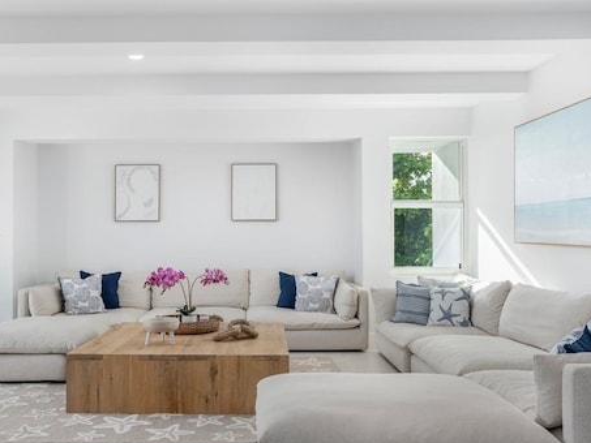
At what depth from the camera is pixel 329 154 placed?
6.36 meters

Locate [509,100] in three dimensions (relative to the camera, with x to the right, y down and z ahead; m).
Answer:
(1.89, -1.07, 5.07)

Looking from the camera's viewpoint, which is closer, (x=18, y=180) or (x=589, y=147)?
(x=589, y=147)

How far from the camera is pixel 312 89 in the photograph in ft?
15.2

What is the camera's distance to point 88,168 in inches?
241

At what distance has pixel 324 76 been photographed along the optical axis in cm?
463

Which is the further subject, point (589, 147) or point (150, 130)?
point (150, 130)

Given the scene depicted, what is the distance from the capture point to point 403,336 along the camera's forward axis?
4357mm

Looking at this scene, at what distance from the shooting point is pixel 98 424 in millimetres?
3212

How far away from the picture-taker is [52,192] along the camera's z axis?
19.9 ft

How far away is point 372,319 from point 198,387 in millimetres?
2670

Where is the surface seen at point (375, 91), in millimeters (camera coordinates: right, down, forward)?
(655, -1080, 4647)

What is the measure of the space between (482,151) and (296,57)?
240 centimetres

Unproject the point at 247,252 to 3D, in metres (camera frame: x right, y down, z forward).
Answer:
(-0.56, 0.35, 6.24)

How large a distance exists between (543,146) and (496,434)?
2.90 m

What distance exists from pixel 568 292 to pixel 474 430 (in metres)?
2.15

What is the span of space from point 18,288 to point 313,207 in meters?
3.34

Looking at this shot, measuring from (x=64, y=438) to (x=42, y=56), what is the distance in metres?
2.46

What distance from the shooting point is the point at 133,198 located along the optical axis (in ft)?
20.1

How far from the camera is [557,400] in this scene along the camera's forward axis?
7.24 feet

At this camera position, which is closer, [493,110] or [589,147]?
[589,147]
